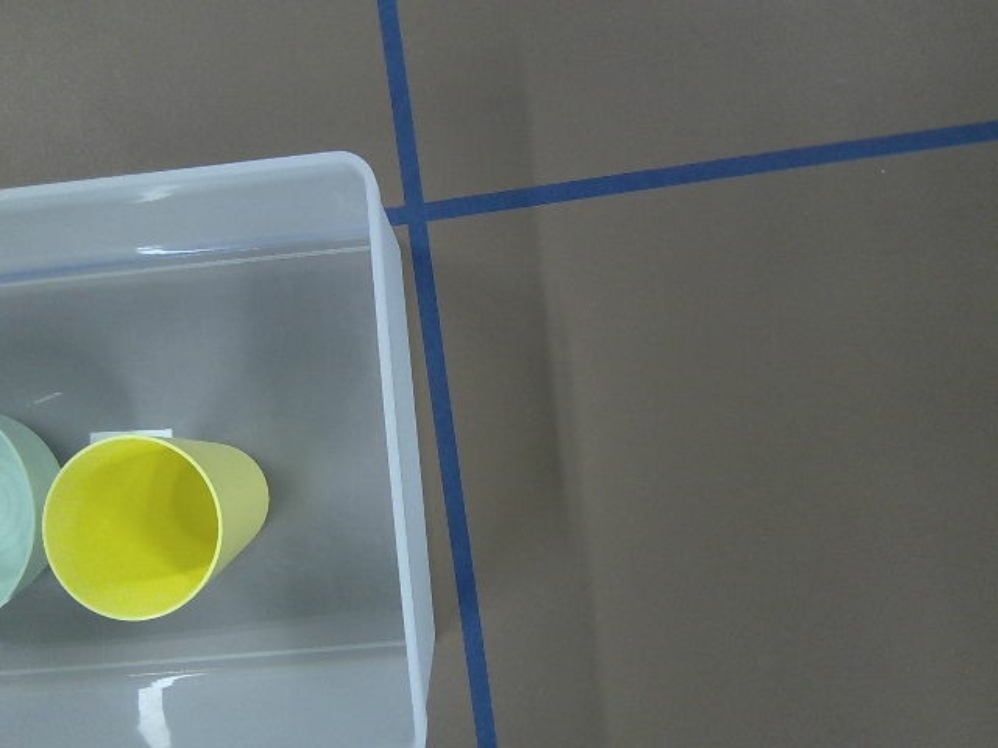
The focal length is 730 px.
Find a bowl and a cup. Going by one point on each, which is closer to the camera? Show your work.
Bowl: at (13, 502), depth ≈ 38.5 cm
Cup: at (133, 525), depth ≈ 34.8 cm
Depths: 34.8 < 38.5
Closer to the camera: cup
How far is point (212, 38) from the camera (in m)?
0.383
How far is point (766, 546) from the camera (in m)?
0.369
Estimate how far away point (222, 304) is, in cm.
38.0
